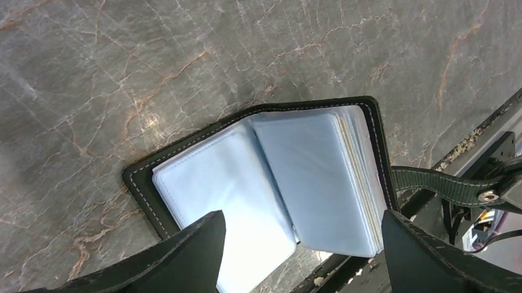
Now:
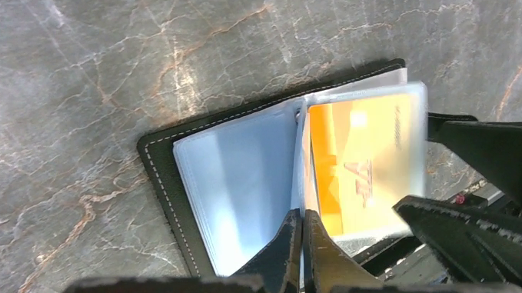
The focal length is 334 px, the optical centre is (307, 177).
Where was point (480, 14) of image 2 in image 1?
[399, 19]
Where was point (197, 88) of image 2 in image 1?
[160, 128]
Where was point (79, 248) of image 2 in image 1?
hidden
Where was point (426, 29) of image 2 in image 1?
[353, 41]
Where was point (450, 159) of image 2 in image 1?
[404, 149]
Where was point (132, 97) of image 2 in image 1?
[105, 146]
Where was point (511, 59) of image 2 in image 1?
[438, 51]
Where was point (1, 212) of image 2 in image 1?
[6, 265]
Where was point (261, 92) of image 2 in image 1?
[216, 122]
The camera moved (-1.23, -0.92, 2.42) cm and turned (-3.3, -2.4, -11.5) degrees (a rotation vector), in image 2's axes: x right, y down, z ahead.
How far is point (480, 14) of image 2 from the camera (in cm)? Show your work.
Match in image 1: (399, 19)
Lens distortion: small
With the camera's turn undone = (399, 19) rotated by (3.3, 2.4, 11.5) degrees = (450, 17)
Parallax in x = 450 - 480 = -30 px
Pixels from centre = 450 - 307 = 143 px
Depth = (focal length · move right - pixels from centre · move ahead) / parallax = (334 · (-1.23) - 143 · 2.42) / (-30) = (-410.82 - 346.06) / (-30) = -756.88 / (-30) = 25.2 cm
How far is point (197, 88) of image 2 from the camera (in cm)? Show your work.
Match in image 1: (160, 128)
Lens distortion: small
With the camera's turn undone = (160, 128) rotated by (3.3, 2.4, 11.5) degrees = (189, 82)
Parallax in x = 189 - 197 = -8 px, too small to triangulate
Estimated depth ≈ 14.5 cm
